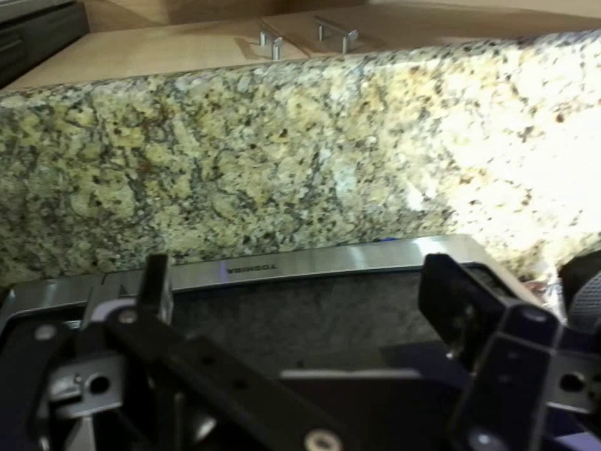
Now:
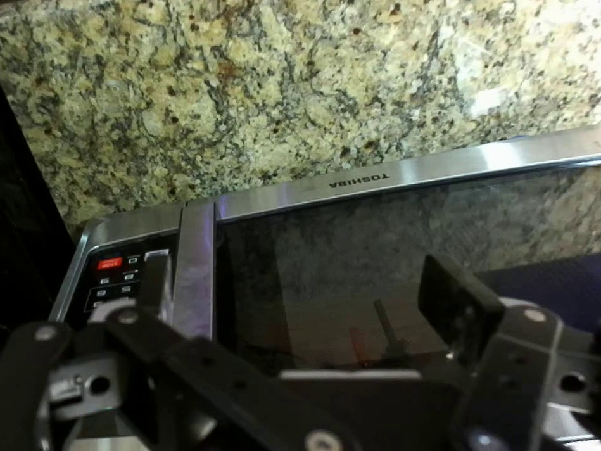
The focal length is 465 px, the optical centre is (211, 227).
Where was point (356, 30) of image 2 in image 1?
[253, 146]
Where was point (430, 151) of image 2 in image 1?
[318, 244]
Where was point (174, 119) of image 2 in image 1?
[98, 202]
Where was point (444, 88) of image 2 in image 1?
[326, 196]
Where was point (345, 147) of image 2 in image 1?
[246, 236]
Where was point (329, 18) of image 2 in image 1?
[230, 135]
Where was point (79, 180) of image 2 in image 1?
[9, 248]
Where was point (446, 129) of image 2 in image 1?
[329, 228]
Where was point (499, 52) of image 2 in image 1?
[368, 172]
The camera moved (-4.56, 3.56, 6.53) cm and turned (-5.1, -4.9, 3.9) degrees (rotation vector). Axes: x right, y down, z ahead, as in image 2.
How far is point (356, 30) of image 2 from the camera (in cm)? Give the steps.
Same point in image 1: (253, 146)
Lens distortion: small
Corrected for the turn = (253, 146) rotated by (5.1, 4.9, -3.9) degrees = (288, 97)
Shift in x = 288 - 356 = -68 px
Pixels from centre = 288 - 211 = 77 px
Depth = (focal length × move right - pixels from centre × move ahead) / shift = (465 × (-4.56) - 77 × 6.53) / (-68) = (-2120.4 - 502.81) / (-68) = -2623.21 / (-68) = 38.6 cm
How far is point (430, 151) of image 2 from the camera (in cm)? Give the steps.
Same point in image 1: (318, 244)
Lens distortion: small
Corrected for the turn = (318, 244) rotated by (5.1, 4.9, -3.9) degrees = (361, 194)
Shift in x = 361 - 430 = -69 px
Pixels from centre = 361 - 211 = 150 px
Depth = (focal length × move right - pixels from centre × move ahead) / shift = (465 × (-4.56) - 150 × 6.53) / (-69) = (-2120.4 - 979.5) / (-69) = -3099.9 / (-69) = 44.9 cm
